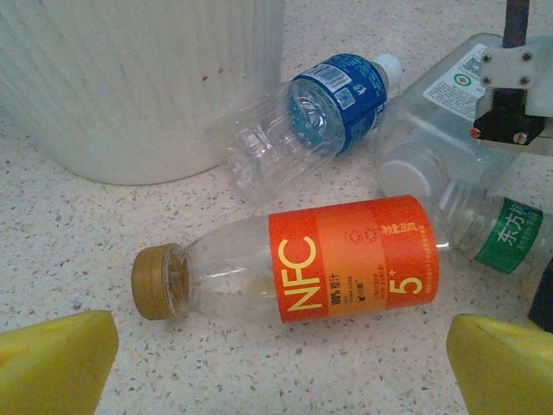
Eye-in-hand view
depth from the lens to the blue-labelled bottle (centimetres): 20.8
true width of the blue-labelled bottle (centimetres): 6.1
